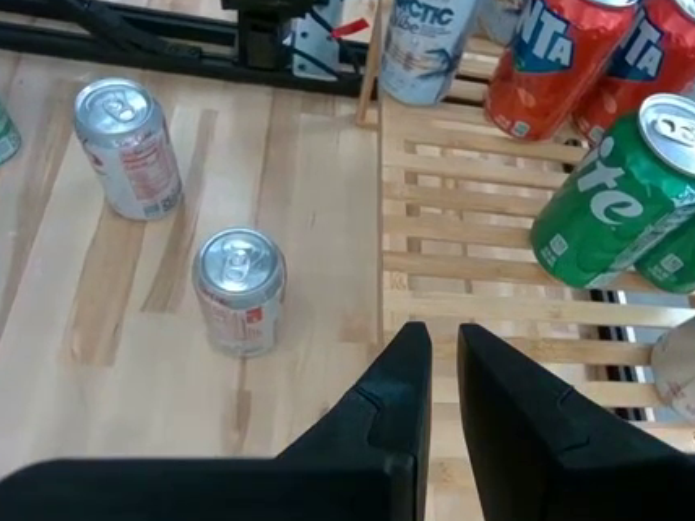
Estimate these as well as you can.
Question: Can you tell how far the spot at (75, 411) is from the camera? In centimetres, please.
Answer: ~42.7 cm.

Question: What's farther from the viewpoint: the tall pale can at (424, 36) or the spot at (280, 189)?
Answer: The spot at (280, 189).

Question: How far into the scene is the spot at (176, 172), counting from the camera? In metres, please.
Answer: ~0.491 m.

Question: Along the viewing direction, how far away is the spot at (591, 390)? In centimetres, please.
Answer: ~30.7 cm.

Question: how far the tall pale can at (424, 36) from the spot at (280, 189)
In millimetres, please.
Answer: ~256 mm.

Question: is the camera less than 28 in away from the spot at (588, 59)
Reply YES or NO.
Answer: YES.

